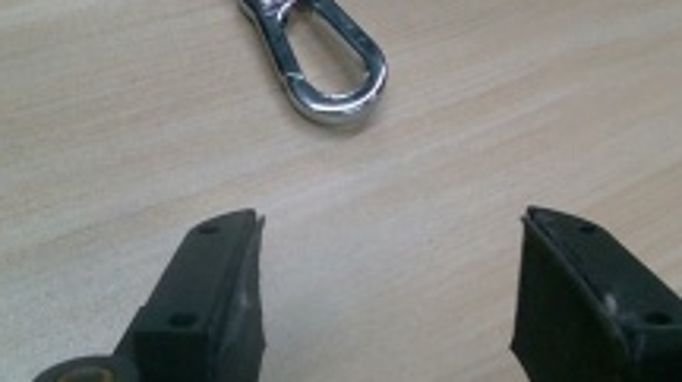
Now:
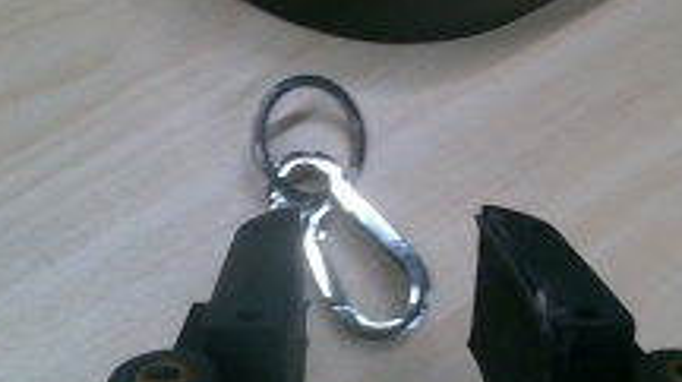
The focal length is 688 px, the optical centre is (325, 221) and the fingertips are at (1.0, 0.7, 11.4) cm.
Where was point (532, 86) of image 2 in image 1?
out of view
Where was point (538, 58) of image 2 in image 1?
out of view
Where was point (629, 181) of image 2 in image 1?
[578, 51]
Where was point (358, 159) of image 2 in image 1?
out of view
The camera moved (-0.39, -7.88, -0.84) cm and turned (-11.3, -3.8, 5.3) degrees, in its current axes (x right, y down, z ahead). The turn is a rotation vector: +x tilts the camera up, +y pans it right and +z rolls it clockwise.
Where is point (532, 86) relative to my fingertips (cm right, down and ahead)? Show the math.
In image 1: out of view, so can't triangulate
Depth ≈ 18.2 cm
Right of the camera = (x - centre x) · depth / focal length = (532 - 325) · 18.2 / 688 = 5.5 cm
Down from the camera = (y - centre y) · depth / focal length = (86 - 221) · 18.2 / 688 = -3.6 cm
From the fingertips = (right, down, depth) - fingertips = (5.5, -3.6, 18.2) - (1.0, 0.7, 11.4) = (4.5, -4.3, 6.8) cm
Would closing now pinch that exact spot? no
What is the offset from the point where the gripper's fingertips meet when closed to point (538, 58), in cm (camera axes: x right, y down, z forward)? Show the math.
In image 1: out of view, so can't triangulate
Depth ≈ 18.5 cm
Right of the camera = (x - centre x) · depth / focal length = (538 - 325) · 18.5 / 688 = 5.7 cm
Down from the camera = (y - centre y) · depth / focal length = (58 - 221) · 18.5 / 688 = -4.4 cm
From the fingertips = (right, down, depth) - fingertips = (5.7, -4.4, 18.5) - (1.0, 0.7, 11.4) = (4.7, -5.1, 7.1) cm
Would closing now pinch that exact spot? no
